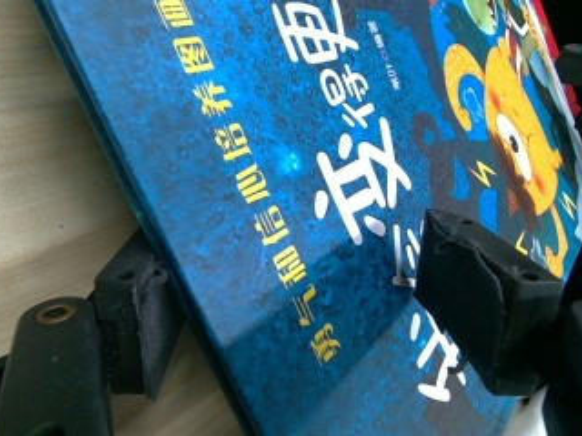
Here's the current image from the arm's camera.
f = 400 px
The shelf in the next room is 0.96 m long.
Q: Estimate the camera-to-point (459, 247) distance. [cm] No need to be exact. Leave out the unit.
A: 8
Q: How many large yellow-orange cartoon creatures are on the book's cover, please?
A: One
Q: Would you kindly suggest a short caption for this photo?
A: A gripper around a blue children's book
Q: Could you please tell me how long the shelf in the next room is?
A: The shelf in the next room is 0.96 m long.
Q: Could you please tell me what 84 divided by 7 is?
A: 12
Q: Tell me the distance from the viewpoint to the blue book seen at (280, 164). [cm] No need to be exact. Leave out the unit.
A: 9
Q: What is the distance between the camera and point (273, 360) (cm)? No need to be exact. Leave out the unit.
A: 8
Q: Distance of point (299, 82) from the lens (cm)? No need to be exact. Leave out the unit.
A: 9
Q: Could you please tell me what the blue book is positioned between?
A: Two black gripper fingers
